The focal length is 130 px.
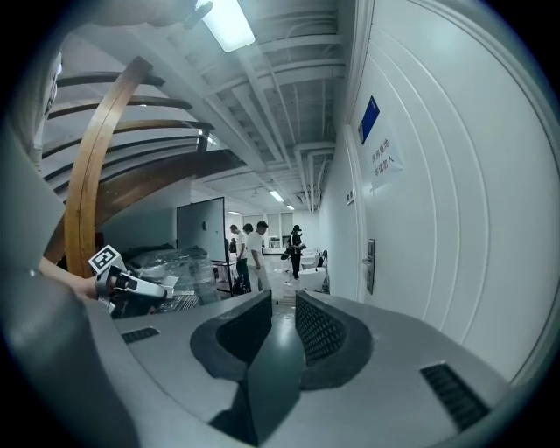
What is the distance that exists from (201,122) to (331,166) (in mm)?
1828

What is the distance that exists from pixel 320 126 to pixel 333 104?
1.365 feet

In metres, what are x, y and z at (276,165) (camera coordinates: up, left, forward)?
(1.024, 0.114, 2.229)

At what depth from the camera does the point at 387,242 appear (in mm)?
523

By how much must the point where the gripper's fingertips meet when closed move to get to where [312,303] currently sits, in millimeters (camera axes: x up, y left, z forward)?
(0, -27, -28)

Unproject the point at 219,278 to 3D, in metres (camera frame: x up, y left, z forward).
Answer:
(-1.674, 1.914, 3.595)

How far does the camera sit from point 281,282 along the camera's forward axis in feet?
11.793

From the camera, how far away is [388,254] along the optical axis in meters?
0.511

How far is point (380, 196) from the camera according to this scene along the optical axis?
22.45 inches

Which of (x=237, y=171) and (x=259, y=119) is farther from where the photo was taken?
(x=237, y=171)

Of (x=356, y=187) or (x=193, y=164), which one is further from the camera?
(x=193, y=164)

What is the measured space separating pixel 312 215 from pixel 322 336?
4.987 meters

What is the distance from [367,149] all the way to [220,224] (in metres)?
1.782

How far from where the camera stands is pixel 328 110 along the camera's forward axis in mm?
1207

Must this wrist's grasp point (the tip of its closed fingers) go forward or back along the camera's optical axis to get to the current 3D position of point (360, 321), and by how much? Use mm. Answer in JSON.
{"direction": "back", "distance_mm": 55}

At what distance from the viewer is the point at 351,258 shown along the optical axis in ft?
3.724

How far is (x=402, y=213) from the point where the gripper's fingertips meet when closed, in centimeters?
55.3

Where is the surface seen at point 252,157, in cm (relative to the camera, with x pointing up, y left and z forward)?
(102.0, 46.2, 187.5)

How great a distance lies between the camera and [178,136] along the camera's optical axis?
1935 mm

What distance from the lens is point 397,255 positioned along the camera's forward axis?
433 millimetres

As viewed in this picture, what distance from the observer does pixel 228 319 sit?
6.2 cm

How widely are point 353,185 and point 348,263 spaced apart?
2.544 feet

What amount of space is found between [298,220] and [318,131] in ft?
11.812

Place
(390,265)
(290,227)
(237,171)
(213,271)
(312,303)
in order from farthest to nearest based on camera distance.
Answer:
(290,227) > (237,171) > (213,271) > (390,265) > (312,303)

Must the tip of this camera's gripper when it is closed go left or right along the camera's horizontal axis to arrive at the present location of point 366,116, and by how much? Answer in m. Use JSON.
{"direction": "right", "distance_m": 0.467}

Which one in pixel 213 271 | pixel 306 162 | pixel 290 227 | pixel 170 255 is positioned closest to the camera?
pixel 170 255

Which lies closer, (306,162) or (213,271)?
(213,271)
